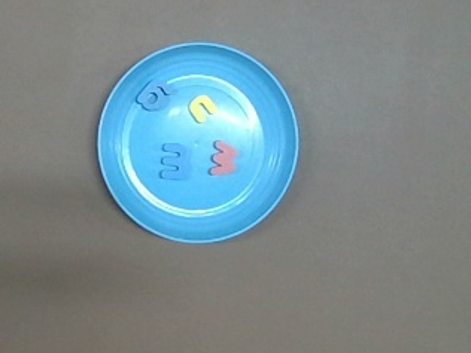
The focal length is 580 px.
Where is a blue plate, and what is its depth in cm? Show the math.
Position in the image: (197, 143)
Edge pixels: (97, 142), (297, 142)
Size in pixels = 297 - 97 = 200 px
Physical size ≈ 19.7 cm
Depth = focal length × physical size / size in pixels = 580 × 19.7 / 200 = 57.1 cm
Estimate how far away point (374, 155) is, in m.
0.59
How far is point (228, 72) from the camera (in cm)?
57.3
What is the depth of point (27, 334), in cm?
61.0
